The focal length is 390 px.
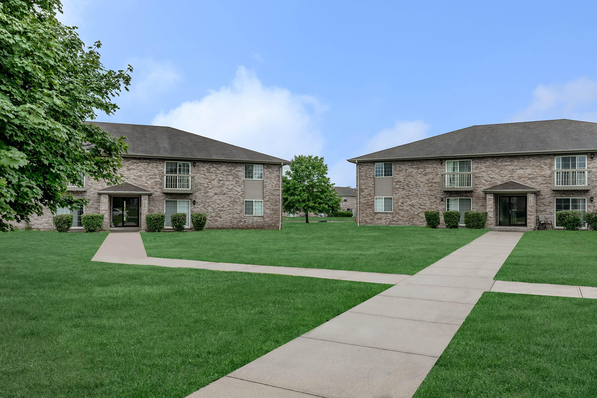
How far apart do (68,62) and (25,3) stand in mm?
1357

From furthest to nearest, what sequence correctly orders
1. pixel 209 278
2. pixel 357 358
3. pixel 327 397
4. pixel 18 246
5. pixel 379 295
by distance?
pixel 18 246 > pixel 209 278 > pixel 379 295 > pixel 357 358 > pixel 327 397

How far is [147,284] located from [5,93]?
14.1 feet

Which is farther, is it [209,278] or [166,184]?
[166,184]

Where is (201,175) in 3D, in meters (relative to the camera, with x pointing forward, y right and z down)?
(29.42, -7.35, -1.75)

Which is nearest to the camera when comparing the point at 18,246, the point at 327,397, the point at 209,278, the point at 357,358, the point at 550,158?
the point at 327,397

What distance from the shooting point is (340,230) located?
90.4 feet

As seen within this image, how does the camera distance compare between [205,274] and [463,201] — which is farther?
[463,201]

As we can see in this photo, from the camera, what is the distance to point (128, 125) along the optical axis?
1249 inches

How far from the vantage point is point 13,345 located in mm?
4551

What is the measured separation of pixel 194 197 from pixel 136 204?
4.10 metres

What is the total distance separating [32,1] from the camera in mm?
7688

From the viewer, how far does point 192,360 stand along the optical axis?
405 cm

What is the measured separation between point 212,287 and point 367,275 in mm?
3624

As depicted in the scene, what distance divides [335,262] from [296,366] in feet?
24.1

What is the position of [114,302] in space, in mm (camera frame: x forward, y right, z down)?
(6570, -3122, 1759)

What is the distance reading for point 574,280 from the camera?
8.20 m

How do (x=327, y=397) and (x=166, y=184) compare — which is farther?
(x=166, y=184)

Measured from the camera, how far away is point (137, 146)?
2869cm

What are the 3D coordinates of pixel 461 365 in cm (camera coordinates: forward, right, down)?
(392, 165, 169)

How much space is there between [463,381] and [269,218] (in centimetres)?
2777

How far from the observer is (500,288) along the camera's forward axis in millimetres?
7684

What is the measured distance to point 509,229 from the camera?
87.5 ft
